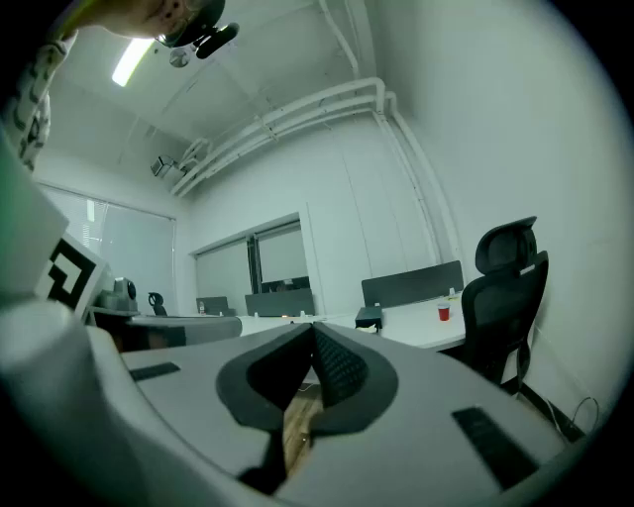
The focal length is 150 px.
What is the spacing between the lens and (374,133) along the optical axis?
4.352 ft

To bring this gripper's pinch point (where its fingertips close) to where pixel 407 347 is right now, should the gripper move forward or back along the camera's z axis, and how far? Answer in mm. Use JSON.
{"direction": "back", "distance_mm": 48}

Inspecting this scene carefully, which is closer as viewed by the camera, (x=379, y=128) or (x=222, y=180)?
(x=379, y=128)

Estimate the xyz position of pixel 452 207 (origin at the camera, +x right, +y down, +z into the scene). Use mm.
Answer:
(1172, -378, 1003)

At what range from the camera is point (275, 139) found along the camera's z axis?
5.030 ft

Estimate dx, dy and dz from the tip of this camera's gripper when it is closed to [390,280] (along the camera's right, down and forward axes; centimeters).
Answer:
(57.6, 17.3, 95.7)

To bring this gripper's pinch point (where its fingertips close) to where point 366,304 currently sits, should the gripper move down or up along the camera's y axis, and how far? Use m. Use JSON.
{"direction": "down", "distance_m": 0.368}

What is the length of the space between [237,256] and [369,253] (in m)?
1.668

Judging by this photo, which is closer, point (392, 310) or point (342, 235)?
point (392, 310)

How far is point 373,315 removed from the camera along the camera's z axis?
2.685 ft

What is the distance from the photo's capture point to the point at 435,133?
3.361 ft

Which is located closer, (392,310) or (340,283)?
(392,310)

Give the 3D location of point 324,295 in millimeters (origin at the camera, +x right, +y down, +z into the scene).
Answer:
(74, 407, 1334)

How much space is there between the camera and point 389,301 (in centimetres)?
105.4

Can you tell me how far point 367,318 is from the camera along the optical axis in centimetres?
79.1

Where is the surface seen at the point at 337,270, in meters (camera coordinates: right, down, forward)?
(0.187, 0.176, 1.321)

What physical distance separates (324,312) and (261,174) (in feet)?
5.865

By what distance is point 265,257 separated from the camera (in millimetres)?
1795

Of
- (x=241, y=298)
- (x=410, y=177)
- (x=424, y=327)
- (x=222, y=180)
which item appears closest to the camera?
(x=424, y=327)

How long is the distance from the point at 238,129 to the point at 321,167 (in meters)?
1.421

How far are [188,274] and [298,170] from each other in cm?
240.6

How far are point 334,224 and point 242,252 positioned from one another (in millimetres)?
1290

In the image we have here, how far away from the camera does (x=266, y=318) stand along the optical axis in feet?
4.493

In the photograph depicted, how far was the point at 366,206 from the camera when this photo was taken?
129.5 centimetres

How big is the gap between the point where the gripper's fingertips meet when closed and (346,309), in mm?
1271

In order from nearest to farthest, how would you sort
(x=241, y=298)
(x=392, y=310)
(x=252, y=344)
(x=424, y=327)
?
(x=252, y=344) → (x=424, y=327) → (x=392, y=310) → (x=241, y=298)

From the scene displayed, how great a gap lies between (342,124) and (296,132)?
1.975 feet
